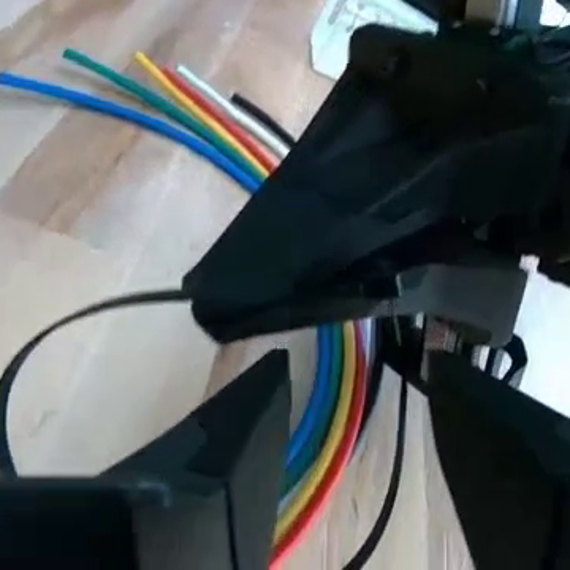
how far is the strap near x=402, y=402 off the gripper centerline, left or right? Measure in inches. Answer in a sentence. The arm's lateral step to align the jaws with the strap near x=402, y=402 is 0.9 inches right.
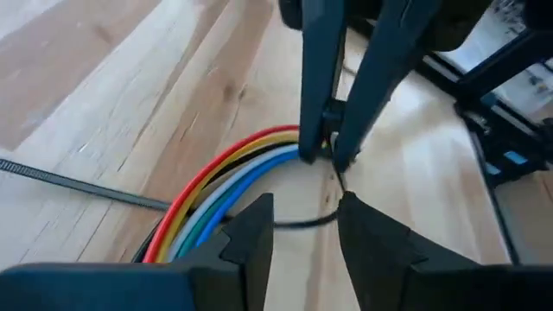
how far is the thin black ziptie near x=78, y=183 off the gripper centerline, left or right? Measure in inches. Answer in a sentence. The arm's lateral step to align the jaws with the thin black ziptie near x=78, y=183 is 4.2 inches left.
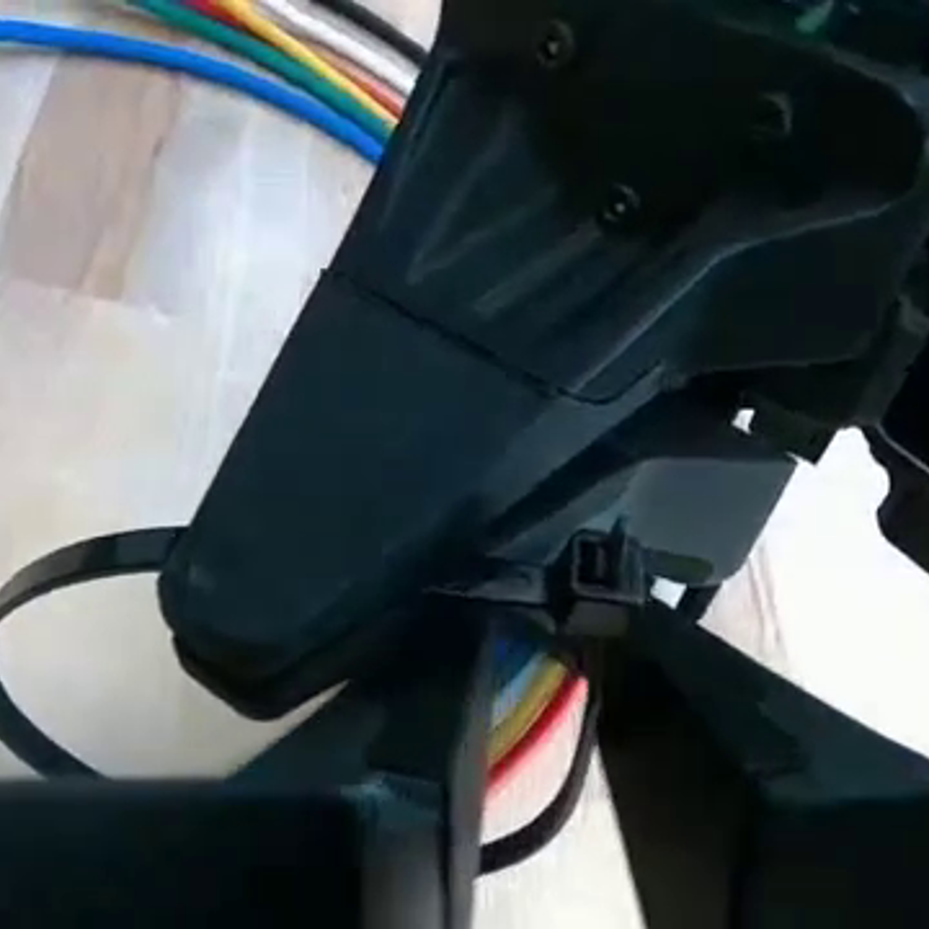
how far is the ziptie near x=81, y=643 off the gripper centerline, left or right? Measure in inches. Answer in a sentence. The arm's lateral step to align the jaws with the ziptie near x=81, y=643 is 3.2 inches left.
